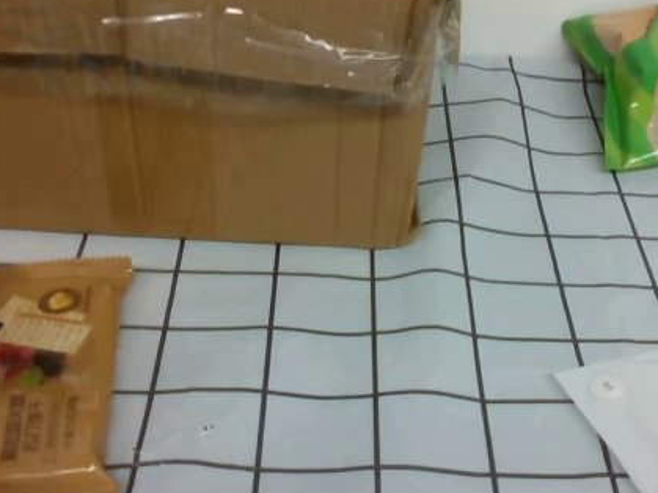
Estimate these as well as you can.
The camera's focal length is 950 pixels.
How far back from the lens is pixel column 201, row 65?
approximately 40.8 cm
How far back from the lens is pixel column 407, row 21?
approximately 39.3 cm
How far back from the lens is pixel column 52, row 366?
approximately 39.5 cm
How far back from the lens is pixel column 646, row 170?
approximately 55.4 cm
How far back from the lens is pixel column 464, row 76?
approximately 61.8 cm
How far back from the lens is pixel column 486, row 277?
approximately 47.3 cm
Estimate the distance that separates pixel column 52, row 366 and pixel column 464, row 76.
approximately 33.8 cm
